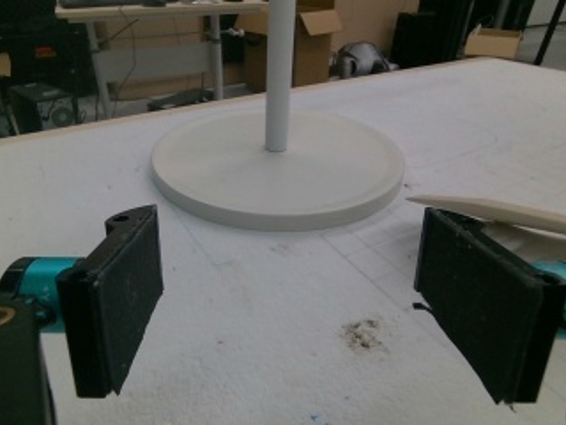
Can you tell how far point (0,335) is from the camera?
5.7 cm.
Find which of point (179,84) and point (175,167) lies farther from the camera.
Point (179,84).
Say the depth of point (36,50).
214.4 cm.
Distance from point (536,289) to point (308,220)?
18.7 cm.
